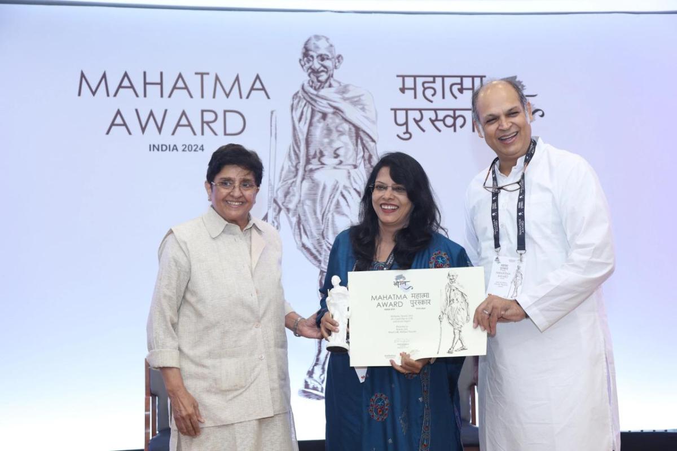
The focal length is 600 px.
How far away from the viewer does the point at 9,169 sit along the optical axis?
160 inches

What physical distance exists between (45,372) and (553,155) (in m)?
3.54

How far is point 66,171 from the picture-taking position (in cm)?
410

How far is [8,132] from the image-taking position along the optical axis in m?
4.07

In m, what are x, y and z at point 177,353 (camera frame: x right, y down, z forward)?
(-0.59, 0.48, 2.23)

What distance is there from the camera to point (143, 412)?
4117 millimetres

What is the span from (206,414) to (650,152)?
3.70 metres

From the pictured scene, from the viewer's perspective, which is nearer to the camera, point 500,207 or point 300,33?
point 500,207

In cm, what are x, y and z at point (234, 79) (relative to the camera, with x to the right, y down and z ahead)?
(-73, -102, 422)

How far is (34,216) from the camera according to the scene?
13.4ft

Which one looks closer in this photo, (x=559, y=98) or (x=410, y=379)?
(x=410, y=379)

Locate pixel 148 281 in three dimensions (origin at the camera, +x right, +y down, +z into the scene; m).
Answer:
(-1.31, 0.38, 4.15)

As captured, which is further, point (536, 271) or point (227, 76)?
point (227, 76)

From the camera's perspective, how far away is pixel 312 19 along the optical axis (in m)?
4.26

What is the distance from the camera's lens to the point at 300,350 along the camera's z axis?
13.8 feet

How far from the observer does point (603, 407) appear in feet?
7.41

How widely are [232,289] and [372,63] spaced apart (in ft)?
8.29

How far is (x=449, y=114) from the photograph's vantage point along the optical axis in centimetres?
438

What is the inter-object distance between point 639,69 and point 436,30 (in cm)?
153

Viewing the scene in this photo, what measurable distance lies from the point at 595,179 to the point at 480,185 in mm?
466

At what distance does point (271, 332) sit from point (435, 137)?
2.47 metres
